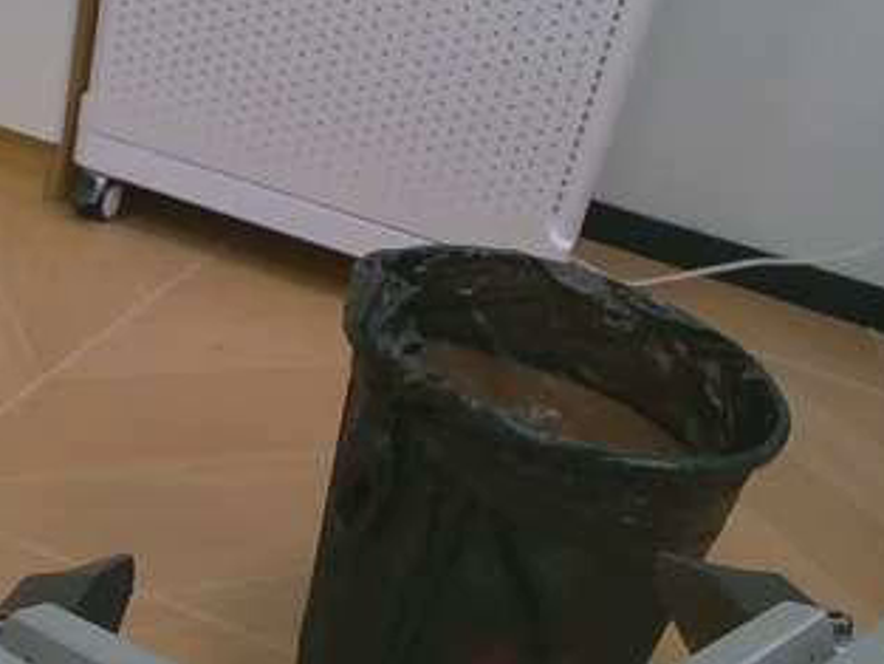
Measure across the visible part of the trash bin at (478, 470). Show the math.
True span: about 18.8 cm
Endpoints: (340, 451), (729, 505)
Apparent span = sqrt((729 - 340)^2 + (505 - 451)^2) = 393 px
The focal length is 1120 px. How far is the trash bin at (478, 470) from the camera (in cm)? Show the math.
Depth = focal length * true span / apparent span = 1120 * 18.8 / 393 = 53.6 cm
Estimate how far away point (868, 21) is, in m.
1.42
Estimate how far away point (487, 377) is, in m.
0.71
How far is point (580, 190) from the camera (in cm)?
111.3
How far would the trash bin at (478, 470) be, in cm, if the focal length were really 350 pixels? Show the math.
Depth = focal length * true span / apparent span = 350 * 18.8 / 393 = 16.7 cm
